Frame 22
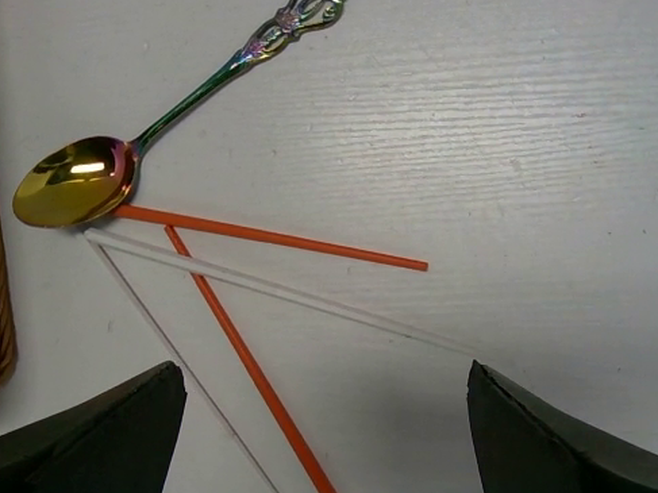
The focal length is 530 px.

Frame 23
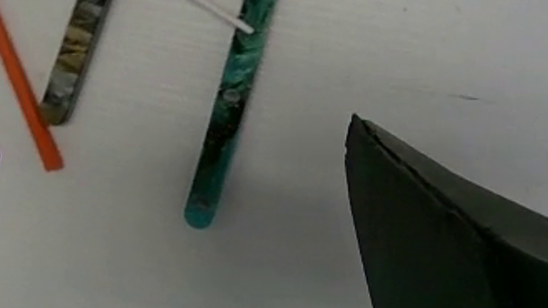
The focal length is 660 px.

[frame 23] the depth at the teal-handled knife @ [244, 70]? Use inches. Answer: 10.0
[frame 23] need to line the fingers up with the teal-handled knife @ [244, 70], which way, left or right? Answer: right
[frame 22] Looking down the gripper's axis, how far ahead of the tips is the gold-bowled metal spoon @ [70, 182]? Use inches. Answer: 5.6
